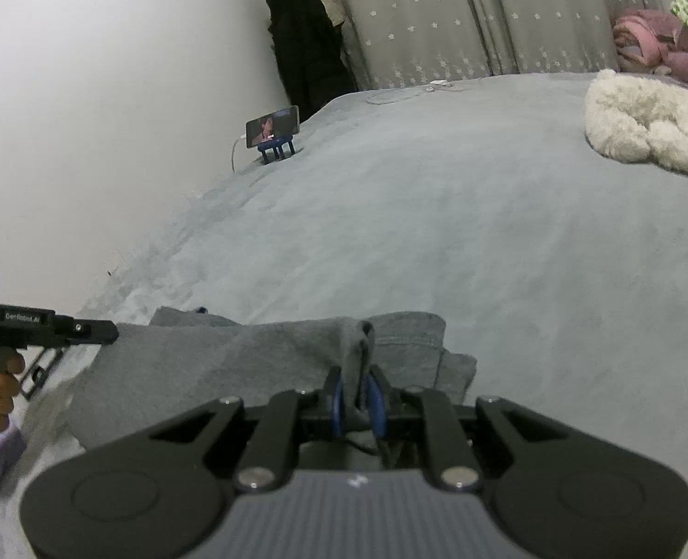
the spot at (191, 474) camera distance: 2.0 inches
the spot at (602, 327) depth estimate: 6.3 inches
the spot at (607, 406) depth: 4.9 inches
the spot at (397, 92) distance to camera: 47.1 inches
front-most of the spot at (155, 152), the spot at (137, 449): the spot at (137, 449)
camera-to-spot at (461, 115) distance: 25.3 inches
